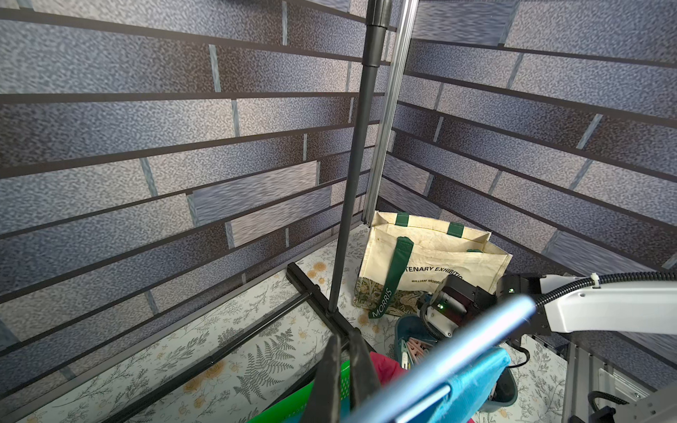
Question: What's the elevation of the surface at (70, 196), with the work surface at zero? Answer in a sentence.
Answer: Its height is 32.8 cm.

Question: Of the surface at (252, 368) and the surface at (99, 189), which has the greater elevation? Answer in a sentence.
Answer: The surface at (99, 189) is higher.

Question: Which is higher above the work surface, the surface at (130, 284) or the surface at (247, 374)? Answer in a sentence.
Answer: The surface at (130, 284) is higher.

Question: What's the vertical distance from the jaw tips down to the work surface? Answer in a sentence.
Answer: The drop is 46.2 cm.

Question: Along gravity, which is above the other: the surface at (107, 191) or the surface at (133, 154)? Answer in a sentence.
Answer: It's the surface at (133, 154).

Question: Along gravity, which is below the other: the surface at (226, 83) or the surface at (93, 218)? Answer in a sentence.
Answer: The surface at (93, 218) is lower.

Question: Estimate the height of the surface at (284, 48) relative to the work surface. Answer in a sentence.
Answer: It's 54.6 cm up.

